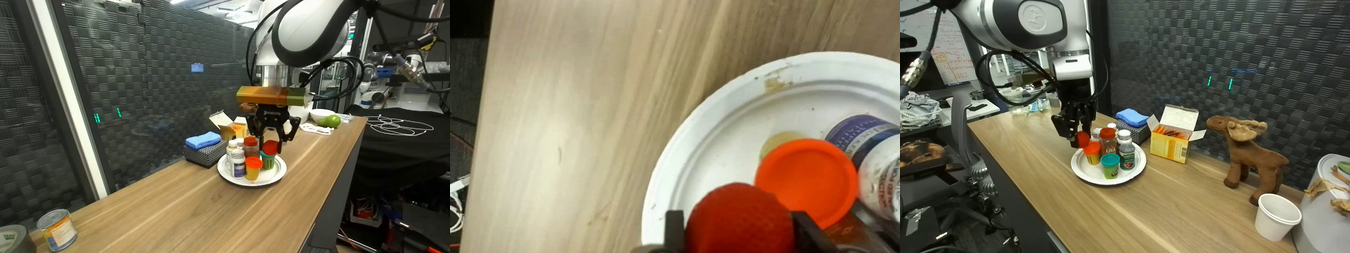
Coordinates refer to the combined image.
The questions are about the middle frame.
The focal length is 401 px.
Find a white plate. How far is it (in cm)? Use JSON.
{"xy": [712, 151], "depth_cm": 25.5}
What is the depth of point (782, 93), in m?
0.232
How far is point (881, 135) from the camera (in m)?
0.203
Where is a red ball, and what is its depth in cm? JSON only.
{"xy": [736, 250], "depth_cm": 14.5}
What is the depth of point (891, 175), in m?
0.182
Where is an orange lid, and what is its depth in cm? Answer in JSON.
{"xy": [807, 181], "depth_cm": 20.9}
